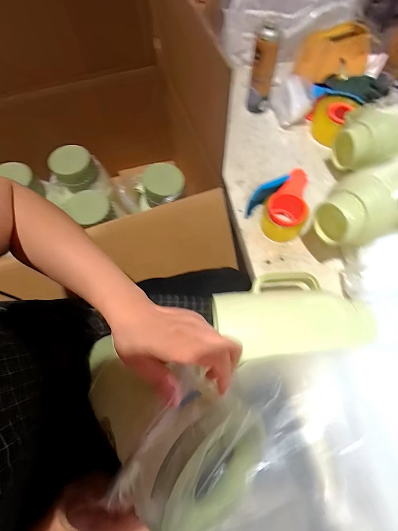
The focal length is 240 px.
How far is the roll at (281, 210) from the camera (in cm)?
54.1
